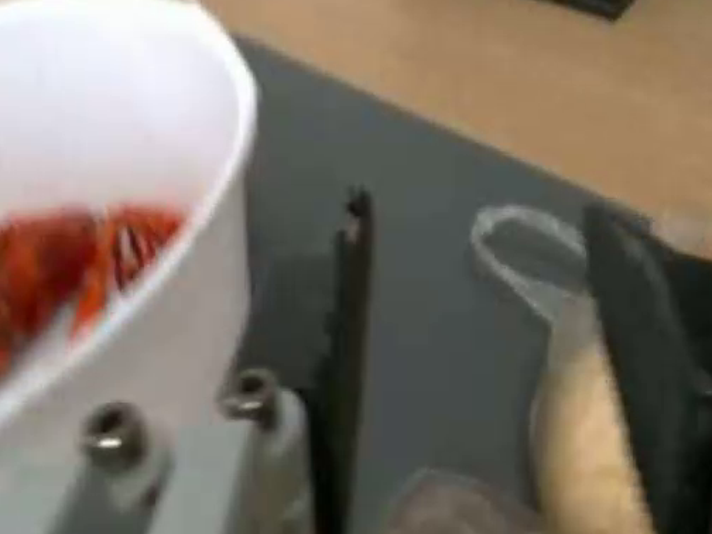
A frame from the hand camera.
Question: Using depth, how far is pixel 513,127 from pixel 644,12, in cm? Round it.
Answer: 15 cm.

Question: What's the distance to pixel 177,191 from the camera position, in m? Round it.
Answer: 0.35 m.

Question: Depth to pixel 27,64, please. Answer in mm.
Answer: 344 mm.

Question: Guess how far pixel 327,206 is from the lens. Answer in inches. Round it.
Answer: 15 in.

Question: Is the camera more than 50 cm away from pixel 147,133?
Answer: No.

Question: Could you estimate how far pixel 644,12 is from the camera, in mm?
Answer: 478 mm.

